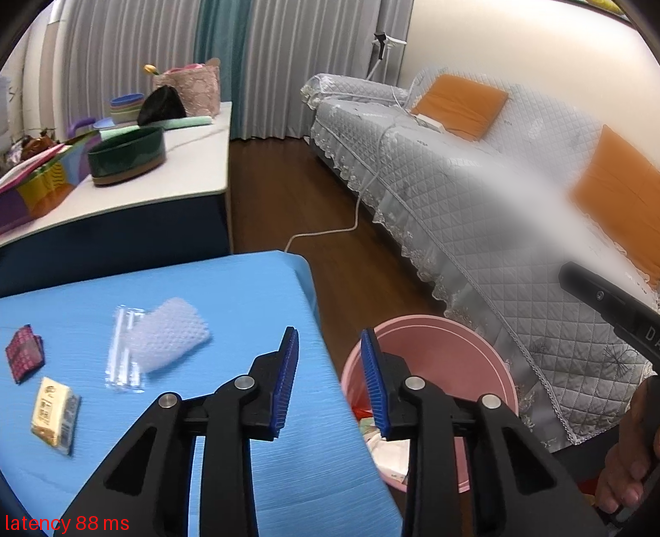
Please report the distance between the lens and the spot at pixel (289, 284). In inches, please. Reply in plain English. It's roughly 12.4 in from the lens.
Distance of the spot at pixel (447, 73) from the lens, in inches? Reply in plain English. Roughly 45.6 in.
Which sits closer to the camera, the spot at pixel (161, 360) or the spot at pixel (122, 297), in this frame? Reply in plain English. The nearer one is the spot at pixel (161, 360).
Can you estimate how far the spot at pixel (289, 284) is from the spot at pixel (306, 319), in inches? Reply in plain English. Somewhere around 2.2 in.
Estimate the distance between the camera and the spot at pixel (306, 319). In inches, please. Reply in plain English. The depth is 11.0 in.
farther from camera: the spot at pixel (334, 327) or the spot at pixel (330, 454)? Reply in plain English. The spot at pixel (334, 327) sits farther back.
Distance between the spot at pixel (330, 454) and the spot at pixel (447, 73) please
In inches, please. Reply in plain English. Best guess: 73.0 in.
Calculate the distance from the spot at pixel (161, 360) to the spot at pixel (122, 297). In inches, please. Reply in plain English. Approximately 5.1 in.
